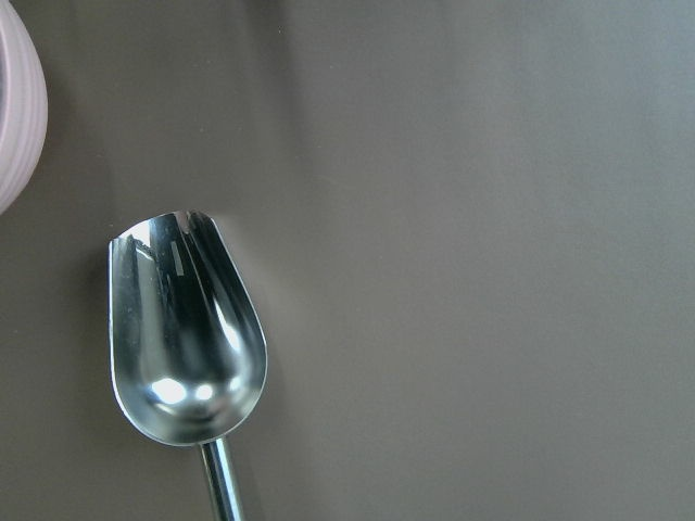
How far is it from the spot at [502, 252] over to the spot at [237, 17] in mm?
238

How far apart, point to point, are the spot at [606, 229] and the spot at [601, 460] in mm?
165

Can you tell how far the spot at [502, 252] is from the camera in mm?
347

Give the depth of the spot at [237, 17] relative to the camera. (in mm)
333

